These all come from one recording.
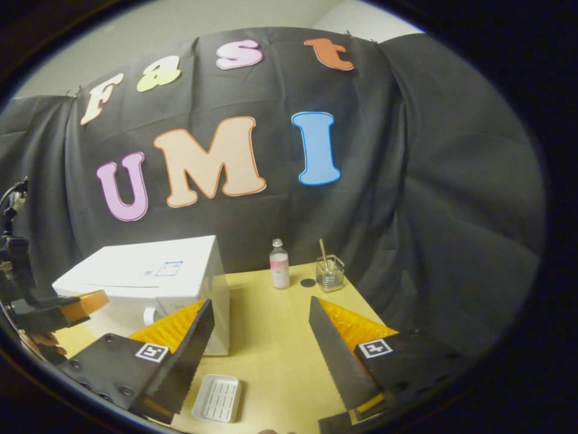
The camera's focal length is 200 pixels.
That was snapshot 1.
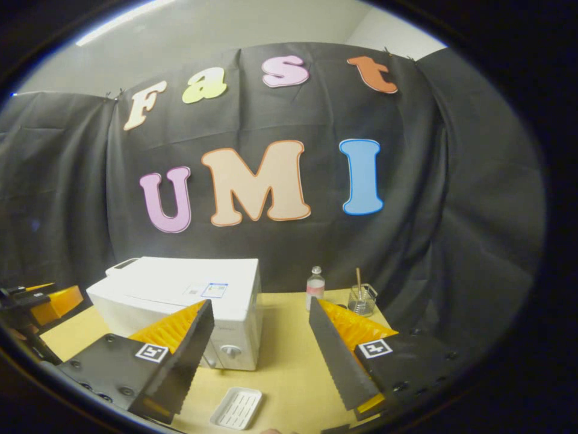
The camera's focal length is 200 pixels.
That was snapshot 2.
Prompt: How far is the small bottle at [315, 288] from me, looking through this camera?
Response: 58.2 centimetres.

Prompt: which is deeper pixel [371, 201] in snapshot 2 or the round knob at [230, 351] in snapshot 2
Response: Pixel [371, 201] in snapshot 2.

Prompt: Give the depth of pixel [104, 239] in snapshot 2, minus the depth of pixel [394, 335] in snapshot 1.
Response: 57.6 centimetres.

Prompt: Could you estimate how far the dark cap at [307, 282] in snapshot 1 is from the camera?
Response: 64.9 centimetres.

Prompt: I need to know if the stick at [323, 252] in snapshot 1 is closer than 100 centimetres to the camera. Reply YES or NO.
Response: YES.

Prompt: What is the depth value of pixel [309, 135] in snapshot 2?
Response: 61.3 centimetres.

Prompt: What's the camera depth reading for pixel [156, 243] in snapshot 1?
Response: 44.8 centimetres.

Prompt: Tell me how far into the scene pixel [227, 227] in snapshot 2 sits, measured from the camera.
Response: 68.0 centimetres.

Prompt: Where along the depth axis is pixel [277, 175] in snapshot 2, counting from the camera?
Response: 64.0 centimetres.

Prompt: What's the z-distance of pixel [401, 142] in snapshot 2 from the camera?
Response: 60.7 centimetres.

